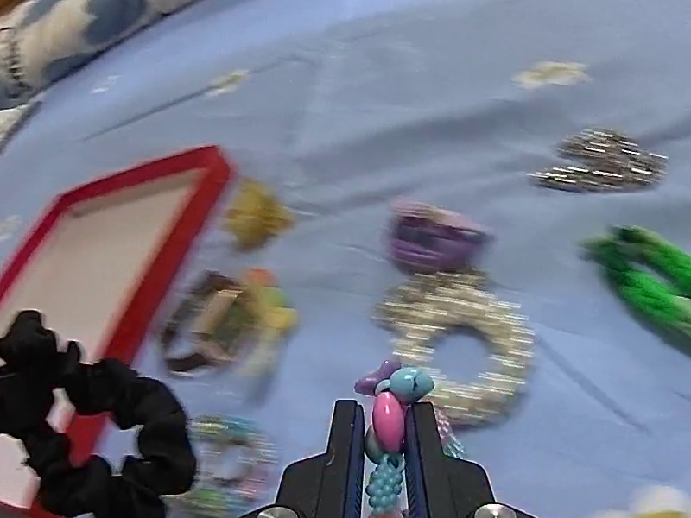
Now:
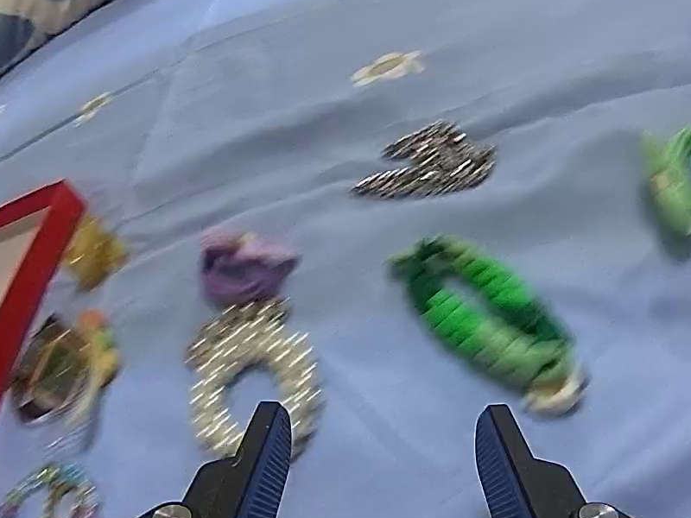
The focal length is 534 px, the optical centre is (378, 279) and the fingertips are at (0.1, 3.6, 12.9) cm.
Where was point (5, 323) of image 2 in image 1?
[154, 274]
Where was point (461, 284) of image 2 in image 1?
[654, 268]
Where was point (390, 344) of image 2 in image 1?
[592, 315]
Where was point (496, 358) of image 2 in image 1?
out of view
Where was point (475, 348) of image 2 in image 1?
[676, 321]
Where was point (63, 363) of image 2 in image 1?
[231, 316]
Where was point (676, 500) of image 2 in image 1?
out of view
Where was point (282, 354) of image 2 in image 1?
[491, 318]
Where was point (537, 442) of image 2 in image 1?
out of view
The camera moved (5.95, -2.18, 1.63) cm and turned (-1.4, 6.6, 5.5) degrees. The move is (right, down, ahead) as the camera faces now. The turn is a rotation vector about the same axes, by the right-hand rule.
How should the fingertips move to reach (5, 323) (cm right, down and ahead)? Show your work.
In image 1: (154, 274)
Lens distortion: too large to triangulate
Depth by eye ≈ 26.7 cm
Right of the camera ≈ -22.8 cm
Down from the camera ≈ 2.7 cm
Offset = (right, down, depth) - fingertips = (-22.8, 2.7, 26.7) - (0.1, 3.6, 12.9) = (-22.9, -0.9, 13.8) cm
Between the fingers? no
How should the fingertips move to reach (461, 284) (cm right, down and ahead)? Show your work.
In image 1: (654, 268)
Lens distortion: too large to triangulate
Depth by eye ≈ 19.7 cm
Right of the camera = (x - centre x) * depth / focal length = (461 - 378) * 19.7 / 534 = 3.1 cm
Down from the camera = (y - centre y) * depth / focal length = (284 - 279) * 19.7 / 534 = 0.2 cm
Offset = (right, down, depth) - fingertips = (3.1, 0.2, 19.7) - (0.1, 3.6, 12.9) = (3.0, -3.4, 6.8) cm
Between the fingers? no
